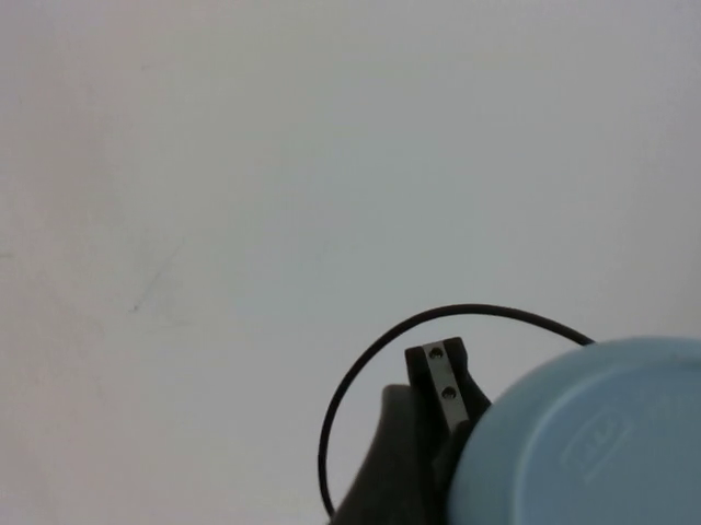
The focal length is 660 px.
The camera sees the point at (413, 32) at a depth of 519 mm.
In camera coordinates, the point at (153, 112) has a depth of 570 mm.
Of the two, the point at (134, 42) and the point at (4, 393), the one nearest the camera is the point at (134, 42).
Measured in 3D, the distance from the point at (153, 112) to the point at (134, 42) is 58 mm.
